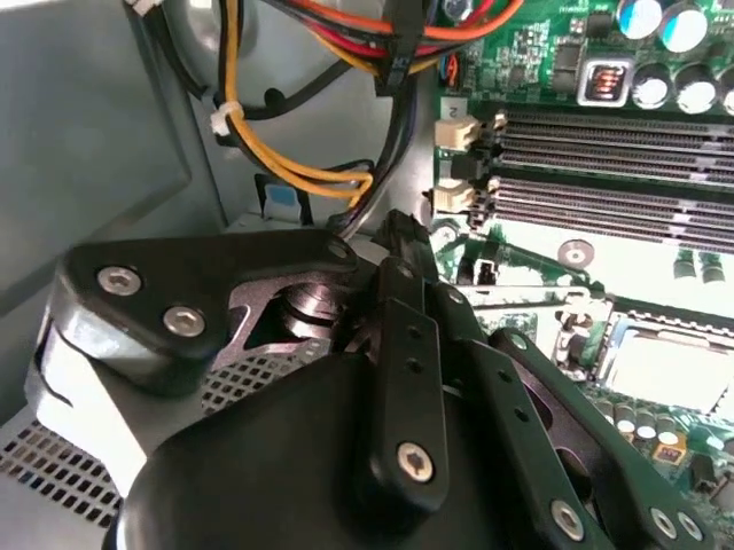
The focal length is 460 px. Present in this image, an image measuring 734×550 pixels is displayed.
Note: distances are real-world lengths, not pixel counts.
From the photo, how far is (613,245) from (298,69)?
0.388 feet

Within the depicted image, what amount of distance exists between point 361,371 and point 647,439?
0.507 feet

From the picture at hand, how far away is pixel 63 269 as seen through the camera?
68 millimetres

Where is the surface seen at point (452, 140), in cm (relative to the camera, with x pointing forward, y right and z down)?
(11.9, 2.3, -3.5)

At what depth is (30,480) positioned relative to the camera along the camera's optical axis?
113 millimetres

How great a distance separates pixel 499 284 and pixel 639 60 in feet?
0.27

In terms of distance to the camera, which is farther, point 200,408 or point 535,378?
point 535,378

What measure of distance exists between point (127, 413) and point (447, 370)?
0.07 m

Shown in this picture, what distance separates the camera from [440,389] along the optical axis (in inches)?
3.17

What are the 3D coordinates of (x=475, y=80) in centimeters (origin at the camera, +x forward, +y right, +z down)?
(12.6, 3.0, -5.4)

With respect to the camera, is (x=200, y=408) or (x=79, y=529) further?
(x=79, y=529)

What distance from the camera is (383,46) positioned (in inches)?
3.67

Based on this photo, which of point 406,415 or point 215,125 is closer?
point 406,415

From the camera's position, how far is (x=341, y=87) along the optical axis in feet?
0.51

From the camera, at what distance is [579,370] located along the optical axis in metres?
0.17

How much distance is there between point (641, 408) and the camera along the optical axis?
175 millimetres

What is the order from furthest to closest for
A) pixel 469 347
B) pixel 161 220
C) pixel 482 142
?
pixel 161 220
pixel 482 142
pixel 469 347

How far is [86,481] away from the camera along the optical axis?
11.2 centimetres

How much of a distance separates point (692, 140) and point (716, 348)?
73mm

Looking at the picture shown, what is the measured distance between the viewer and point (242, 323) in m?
0.10

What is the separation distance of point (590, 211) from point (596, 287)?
3.3 centimetres

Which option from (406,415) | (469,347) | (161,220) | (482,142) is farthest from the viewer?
(161,220)

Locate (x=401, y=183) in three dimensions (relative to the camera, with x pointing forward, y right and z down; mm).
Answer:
(166, 13, -33)
